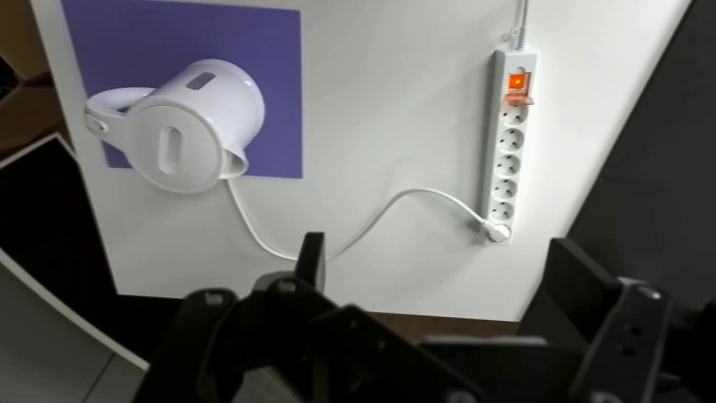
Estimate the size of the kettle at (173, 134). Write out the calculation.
Physical size ~ 21.0 cm
Edges: (122, 151), (264, 105)
Apparent size = sqrt((264 - 122)**2 + (151 - 105)**2) = 149 px
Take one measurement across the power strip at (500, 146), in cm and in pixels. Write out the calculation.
Physical size ~ 5.3 cm
Edges: (487, 145), (523, 148)
Apparent size = sqrt((523 - 487)**2 + (148 - 145)**2) = 36 px
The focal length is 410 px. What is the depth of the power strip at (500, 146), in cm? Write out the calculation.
Distance = focal length * physical size / apparent size = 410 * 5.3 / 36 = 60.4 cm
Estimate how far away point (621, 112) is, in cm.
63.5
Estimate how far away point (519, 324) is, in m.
0.878
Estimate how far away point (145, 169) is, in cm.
48.6
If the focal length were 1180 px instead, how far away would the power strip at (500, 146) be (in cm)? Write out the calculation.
Distance = focal length * physical size / apparent size = 1180 * 5.3 / 36 = 173.7 cm
